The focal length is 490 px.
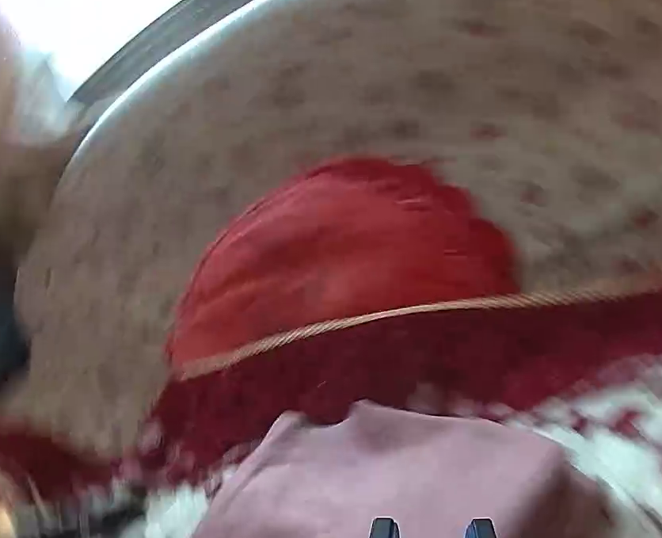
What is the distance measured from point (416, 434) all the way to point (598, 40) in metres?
0.491

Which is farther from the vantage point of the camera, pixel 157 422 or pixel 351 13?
pixel 351 13

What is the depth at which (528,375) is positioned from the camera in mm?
324

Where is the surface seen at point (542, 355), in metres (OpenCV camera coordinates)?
(0.156, 0.060, 0.334)

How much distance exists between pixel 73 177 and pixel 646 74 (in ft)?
3.009

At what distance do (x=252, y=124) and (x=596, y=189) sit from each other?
1.438 ft

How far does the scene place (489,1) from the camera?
0.508 meters

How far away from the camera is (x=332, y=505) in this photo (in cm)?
22.6

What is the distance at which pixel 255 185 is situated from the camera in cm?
64.8

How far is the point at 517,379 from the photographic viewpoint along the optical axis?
325 millimetres

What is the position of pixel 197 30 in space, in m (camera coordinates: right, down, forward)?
(-0.313, -0.550, 0.983)

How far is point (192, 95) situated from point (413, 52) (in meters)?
0.334

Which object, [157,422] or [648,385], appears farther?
[157,422]

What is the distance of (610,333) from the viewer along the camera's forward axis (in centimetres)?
32.5

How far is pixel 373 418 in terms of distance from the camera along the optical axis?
307mm

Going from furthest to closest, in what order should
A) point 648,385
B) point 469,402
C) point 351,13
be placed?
point 351,13 > point 469,402 > point 648,385

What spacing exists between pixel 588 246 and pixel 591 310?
4.43 inches

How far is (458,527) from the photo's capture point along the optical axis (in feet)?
0.546

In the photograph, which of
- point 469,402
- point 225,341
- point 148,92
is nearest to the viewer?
point 469,402

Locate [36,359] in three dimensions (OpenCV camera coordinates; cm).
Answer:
(-68.1, 14.9, 96.6)

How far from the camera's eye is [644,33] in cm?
44.3

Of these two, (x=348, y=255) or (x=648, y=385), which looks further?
(x=348, y=255)

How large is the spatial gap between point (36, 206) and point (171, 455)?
2.814 feet
